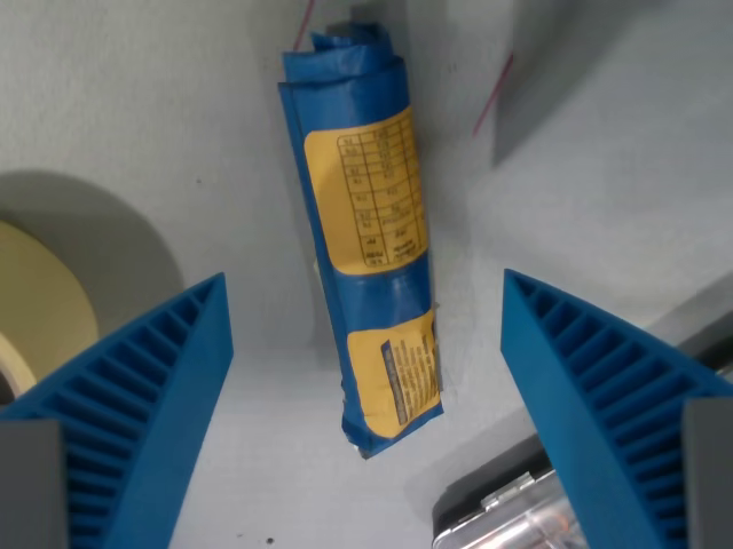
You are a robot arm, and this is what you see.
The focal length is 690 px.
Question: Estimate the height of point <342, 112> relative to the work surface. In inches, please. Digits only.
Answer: 1.1

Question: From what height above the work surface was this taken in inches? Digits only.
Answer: 9.1

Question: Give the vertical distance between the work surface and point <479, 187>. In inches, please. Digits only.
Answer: 0.0

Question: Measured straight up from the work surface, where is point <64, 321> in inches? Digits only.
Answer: 0.8

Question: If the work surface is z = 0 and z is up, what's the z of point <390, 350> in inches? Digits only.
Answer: 1.1

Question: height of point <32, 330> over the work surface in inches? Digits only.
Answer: 1.5

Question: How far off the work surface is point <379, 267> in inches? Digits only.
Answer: 1.2

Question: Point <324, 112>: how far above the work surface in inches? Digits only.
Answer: 1.1

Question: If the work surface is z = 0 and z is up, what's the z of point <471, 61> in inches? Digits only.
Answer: 0.0

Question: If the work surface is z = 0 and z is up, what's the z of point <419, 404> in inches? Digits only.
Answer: 1.0

